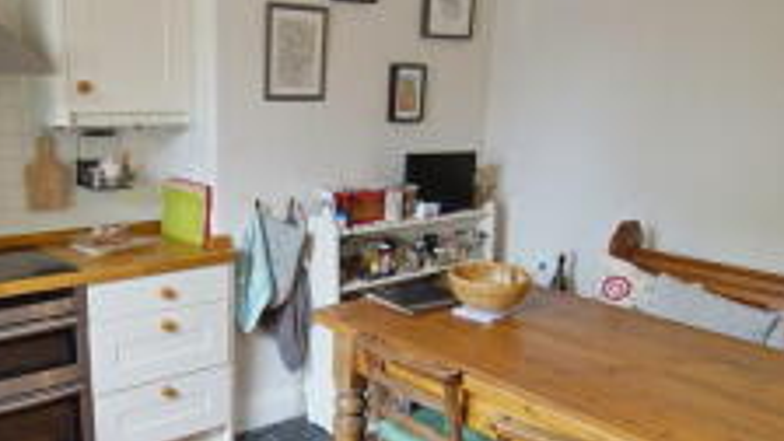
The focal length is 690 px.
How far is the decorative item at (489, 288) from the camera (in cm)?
268.0
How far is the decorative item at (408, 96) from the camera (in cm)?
344.2
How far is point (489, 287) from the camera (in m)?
2.620
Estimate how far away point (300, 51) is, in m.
3.065
